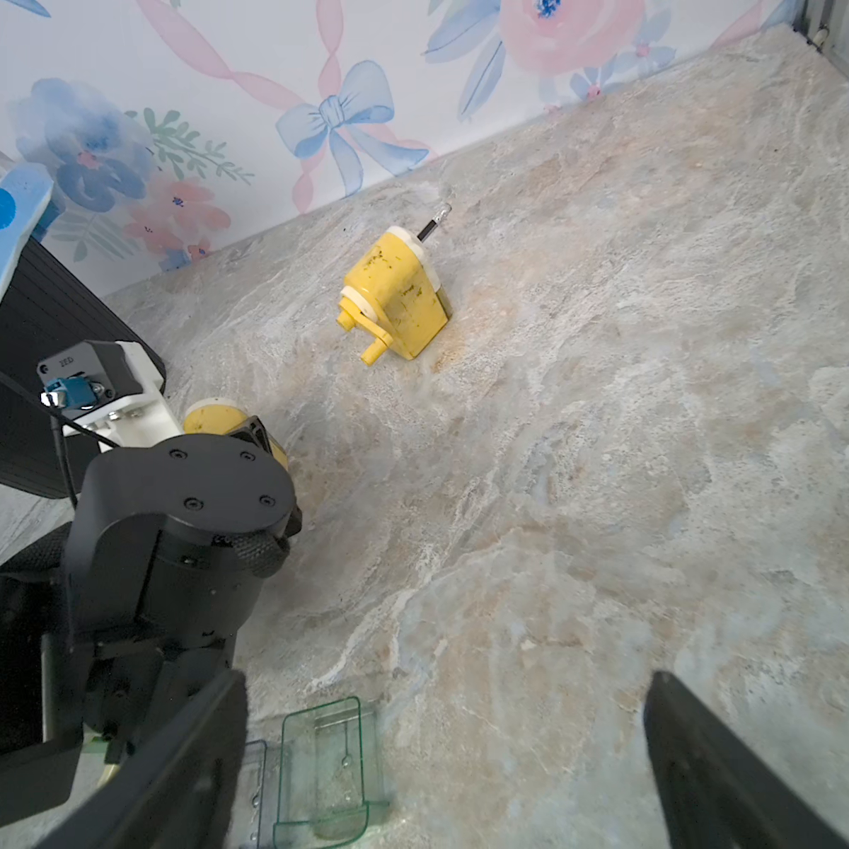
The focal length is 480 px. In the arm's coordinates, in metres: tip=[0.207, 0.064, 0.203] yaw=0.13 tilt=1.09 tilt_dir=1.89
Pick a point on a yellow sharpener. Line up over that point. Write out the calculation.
Yellow sharpener: pixel (390, 296)
Where the gripper would land: (579, 742)
Gap right in the image ≈ -0.097 m
Gap up in the image ≈ 0.273 m
Image right, in the arm's axes = (cos(yaw), sin(yaw)) = (cos(0.13), sin(0.13)) = (0.992, 0.130)
Image up, in the arm's axes = (-sin(yaw), cos(yaw)) = (-0.130, 0.992)
Move = gap right × image right + gap up × image up = -0.097 × (0.992, 0.130) + 0.273 × (-0.130, 0.992) = (-0.132, 0.258) m
Target = tip + move = (0.207, 0.064) + (-0.132, 0.258) = (0.075, 0.322) m
Length of the move = √((-0.132)² + 0.258²) = 0.290 m
Already lined up (within 0.02 m)? 0.290 ≥ 0.02, so no
